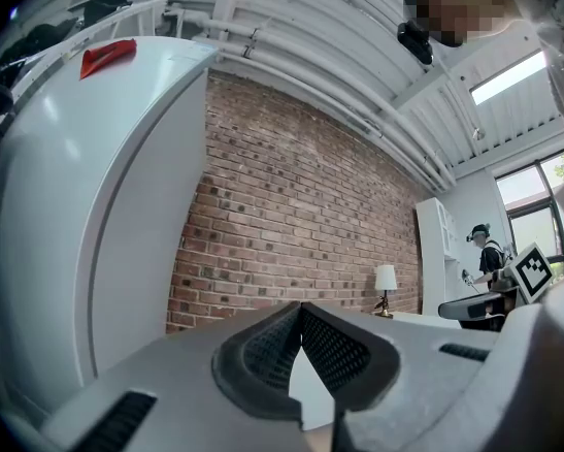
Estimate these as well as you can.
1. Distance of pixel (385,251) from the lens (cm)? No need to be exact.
about 114 centimetres
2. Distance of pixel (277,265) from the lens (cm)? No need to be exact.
about 81 centimetres
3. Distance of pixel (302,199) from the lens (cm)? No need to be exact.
about 95 centimetres
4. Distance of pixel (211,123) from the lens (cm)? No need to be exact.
about 85 centimetres
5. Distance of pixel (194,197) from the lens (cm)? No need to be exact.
about 73 centimetres
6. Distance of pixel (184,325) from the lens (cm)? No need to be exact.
about 58 centimetres
